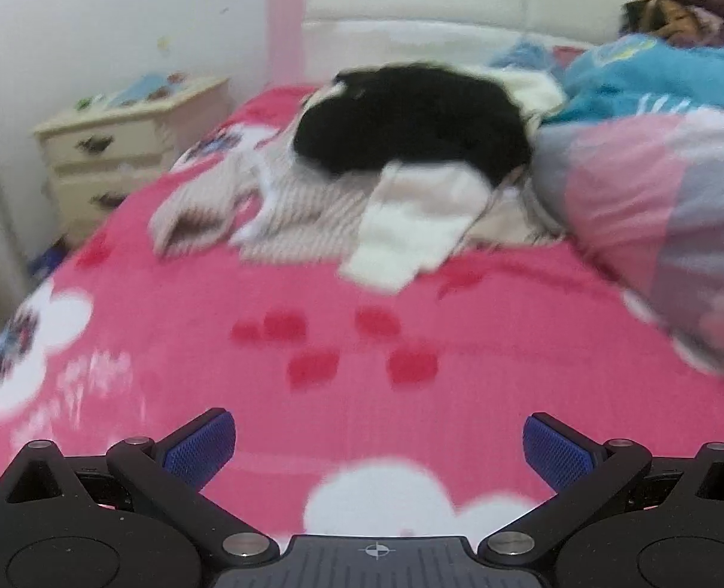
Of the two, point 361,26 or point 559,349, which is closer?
point 559,349

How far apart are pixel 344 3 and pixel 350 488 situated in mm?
1222

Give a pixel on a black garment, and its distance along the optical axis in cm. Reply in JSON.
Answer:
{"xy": [413, 119], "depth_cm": 52.8}

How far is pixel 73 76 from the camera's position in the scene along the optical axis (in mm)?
1129

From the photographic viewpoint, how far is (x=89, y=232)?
1277 mm

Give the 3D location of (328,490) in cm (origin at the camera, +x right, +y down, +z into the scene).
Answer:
(-2.5, 14.2, 30.2)

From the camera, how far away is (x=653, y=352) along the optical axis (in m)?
0.39

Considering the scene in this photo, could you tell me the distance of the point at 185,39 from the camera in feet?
4.10

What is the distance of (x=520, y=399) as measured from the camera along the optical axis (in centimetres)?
35.8

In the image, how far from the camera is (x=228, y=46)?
1.26 meters

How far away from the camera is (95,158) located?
3.614ft

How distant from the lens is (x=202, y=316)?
449 mm

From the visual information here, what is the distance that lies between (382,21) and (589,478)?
1.27 meters

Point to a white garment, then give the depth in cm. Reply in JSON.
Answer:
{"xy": [413, 221], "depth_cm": 52.1}

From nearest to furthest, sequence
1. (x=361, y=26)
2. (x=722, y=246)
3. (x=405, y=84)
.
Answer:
(x=722, y=246)
(x=405, y=84)
(x=361, y=26)

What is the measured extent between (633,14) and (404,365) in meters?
1.06

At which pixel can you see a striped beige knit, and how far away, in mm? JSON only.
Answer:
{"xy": [235, 203], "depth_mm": 603}

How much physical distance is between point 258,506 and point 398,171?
1.274ft

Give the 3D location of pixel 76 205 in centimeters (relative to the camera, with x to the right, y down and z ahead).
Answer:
(-91.9, -29.2, 121.5)

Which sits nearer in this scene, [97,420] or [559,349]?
[97,420]
